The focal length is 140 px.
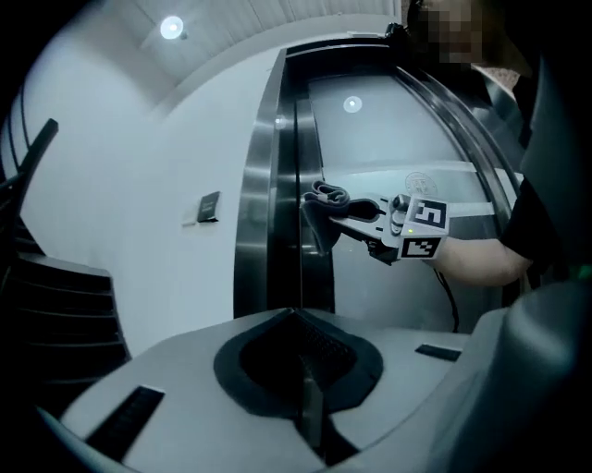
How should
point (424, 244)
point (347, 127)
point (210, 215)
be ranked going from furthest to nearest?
point (347, 127) → point (210, 215) → point (424, 244)

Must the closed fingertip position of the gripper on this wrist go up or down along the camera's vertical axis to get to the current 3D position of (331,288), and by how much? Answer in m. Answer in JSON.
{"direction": "down", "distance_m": 0.112}

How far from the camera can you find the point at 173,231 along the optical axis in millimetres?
423

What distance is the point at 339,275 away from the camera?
394 mm

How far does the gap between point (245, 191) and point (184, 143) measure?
781 millimetres

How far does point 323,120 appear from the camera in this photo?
1.888ft

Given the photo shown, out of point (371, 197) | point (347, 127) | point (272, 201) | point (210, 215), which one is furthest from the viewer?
point (347, 127)

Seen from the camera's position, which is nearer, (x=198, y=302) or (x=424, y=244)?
(x=424, y=244)

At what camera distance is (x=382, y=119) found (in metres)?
0.482

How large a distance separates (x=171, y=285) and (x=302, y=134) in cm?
80.1

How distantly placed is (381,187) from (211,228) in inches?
21.46

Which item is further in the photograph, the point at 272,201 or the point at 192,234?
the point at 192,234

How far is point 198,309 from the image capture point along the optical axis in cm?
30.4

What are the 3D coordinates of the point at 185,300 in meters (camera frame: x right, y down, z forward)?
(-0.324, 0.205, 0.328)

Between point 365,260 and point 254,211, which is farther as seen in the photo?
point 365,260

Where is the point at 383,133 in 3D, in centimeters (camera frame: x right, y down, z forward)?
(37.8, -42.1, 46.4)

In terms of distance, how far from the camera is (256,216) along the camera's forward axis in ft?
0.867

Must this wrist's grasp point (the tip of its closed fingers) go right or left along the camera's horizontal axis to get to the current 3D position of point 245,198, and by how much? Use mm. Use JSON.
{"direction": "left", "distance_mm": 113}

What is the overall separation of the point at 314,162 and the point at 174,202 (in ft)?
1.962

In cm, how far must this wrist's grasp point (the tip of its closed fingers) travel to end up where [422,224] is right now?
18.0

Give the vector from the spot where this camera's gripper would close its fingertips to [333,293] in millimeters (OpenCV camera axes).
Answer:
(105, 127, 272)

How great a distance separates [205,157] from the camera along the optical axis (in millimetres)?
469

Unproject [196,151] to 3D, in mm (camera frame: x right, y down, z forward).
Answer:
(-456, -373, 518)

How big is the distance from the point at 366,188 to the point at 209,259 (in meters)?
0.525

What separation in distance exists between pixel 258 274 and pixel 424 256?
0.271 meters

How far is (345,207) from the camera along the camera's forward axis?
21.1cm

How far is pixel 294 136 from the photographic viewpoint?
1.852 feet
